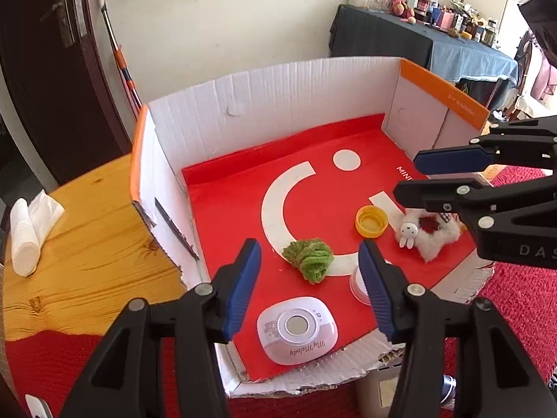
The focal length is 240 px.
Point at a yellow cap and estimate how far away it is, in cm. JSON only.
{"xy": [371, 221], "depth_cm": 21.6}
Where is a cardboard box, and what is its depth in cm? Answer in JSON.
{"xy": [209, 120], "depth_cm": 20.0}
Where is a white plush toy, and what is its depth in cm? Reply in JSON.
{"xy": [429, 244], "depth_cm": 18.8}
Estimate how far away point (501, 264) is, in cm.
19.0
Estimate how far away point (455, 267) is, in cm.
18.5
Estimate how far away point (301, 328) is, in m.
0.13
